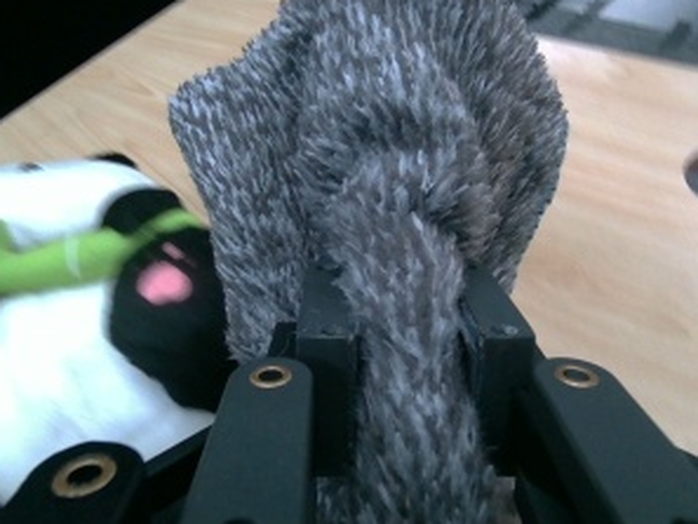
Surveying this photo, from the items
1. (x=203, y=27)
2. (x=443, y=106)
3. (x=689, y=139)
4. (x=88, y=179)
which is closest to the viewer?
(x=443, y=106)

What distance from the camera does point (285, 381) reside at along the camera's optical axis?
2.76 inches

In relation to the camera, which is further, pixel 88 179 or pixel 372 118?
pixel 88 179

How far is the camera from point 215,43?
488 millimetres

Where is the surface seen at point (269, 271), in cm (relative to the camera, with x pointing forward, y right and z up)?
(10.9, -1.7, -0.2)

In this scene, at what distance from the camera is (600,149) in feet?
0.999

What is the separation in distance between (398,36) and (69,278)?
142 millimetres

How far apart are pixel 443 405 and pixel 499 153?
0.059m

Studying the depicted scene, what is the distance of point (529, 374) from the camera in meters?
0.073

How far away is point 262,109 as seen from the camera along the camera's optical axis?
0.356ft

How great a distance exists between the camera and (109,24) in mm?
587

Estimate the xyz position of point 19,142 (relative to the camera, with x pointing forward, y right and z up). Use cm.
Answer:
(45.6, -29.4, 10.7)

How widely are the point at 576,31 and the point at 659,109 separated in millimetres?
1347

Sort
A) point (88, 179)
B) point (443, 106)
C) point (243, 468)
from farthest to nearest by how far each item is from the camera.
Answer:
point (88, 179) → point (443, 106) → point (243, 468)

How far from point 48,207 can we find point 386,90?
0.594ft

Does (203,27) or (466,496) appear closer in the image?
(466,496)

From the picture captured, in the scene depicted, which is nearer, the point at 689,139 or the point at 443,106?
the point at 443,106

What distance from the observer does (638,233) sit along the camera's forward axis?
0.263 metres

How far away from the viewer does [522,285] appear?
260mm

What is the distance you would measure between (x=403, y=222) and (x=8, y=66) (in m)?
0.637

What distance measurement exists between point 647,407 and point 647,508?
19.3 cm

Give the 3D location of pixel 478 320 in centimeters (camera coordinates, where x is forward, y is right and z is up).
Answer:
(7.8, 2.0, -0.9)

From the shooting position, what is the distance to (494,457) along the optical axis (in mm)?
76
